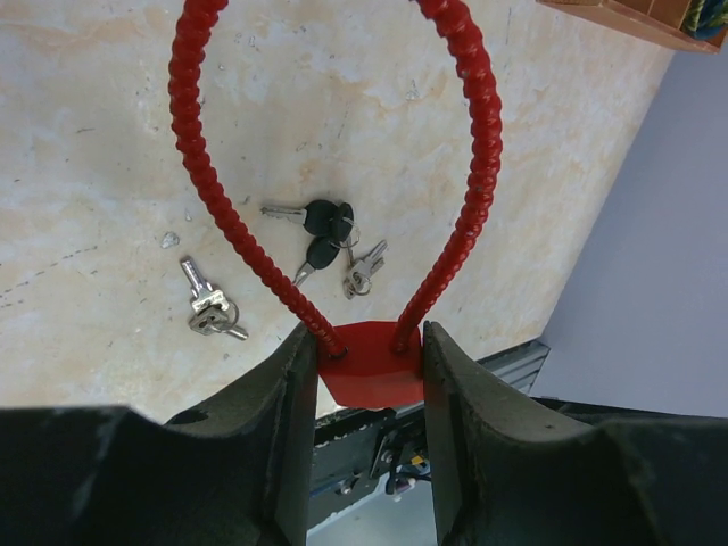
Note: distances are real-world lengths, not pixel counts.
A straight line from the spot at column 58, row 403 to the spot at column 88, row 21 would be 17.3 centimeters long.
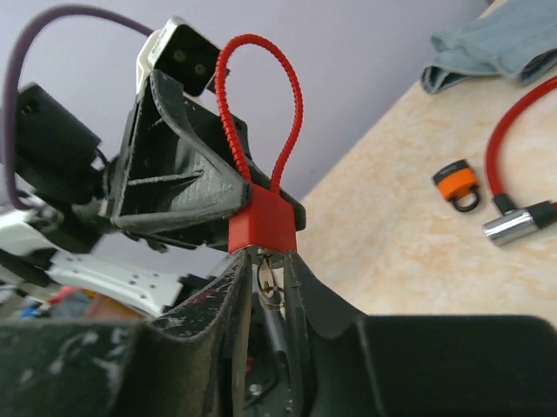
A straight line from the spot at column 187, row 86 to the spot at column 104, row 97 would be 45.2 centimeters long.
